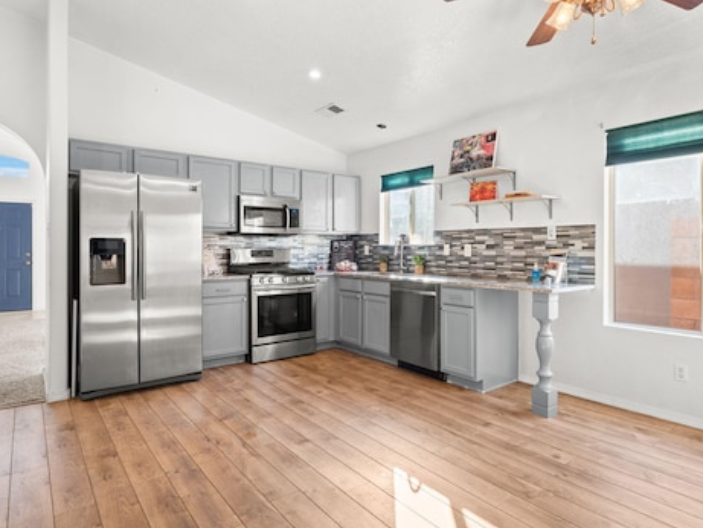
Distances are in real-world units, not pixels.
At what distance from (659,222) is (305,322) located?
3462 mm

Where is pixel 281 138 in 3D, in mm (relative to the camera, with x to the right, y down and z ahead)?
(-879, -1586, 5599)

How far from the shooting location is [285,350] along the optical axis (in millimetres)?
4914

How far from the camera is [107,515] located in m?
2.12

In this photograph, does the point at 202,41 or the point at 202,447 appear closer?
the point at 202,447

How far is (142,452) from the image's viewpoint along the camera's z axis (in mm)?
2748

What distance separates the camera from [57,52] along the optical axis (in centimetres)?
363

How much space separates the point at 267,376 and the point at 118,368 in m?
1.27

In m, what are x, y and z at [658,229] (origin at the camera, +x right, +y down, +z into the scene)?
(2.32, -0.26, 3.35)

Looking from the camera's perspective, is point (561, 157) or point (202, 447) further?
point (561, 157)

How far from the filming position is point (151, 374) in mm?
3945

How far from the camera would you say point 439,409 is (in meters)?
3.42

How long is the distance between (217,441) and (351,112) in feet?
11.3

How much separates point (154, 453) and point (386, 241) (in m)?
3.62

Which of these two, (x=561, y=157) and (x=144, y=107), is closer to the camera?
(x=561, y=157)

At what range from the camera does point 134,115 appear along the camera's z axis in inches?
183

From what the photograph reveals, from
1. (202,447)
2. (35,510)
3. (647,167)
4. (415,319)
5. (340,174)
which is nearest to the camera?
(35,510)

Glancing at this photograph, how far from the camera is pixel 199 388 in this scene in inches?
156

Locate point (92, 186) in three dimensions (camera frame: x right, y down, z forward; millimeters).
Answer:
(-2113, -632, 3665)

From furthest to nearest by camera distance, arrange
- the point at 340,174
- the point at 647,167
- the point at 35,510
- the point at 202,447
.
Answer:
the point at 340,174
the point at 647,167
the point at 202,447
the point at 35,510

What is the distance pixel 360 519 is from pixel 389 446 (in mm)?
758

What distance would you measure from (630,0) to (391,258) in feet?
12.8

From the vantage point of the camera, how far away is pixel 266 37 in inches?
143
